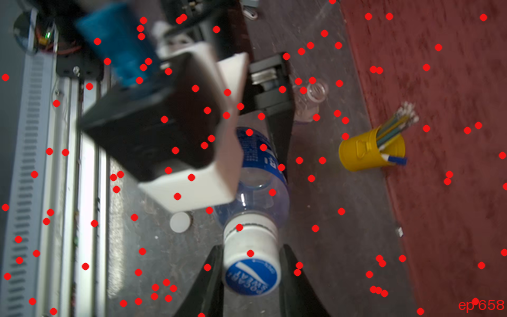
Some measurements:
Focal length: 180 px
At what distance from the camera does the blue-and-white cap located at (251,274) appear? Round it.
3 inches
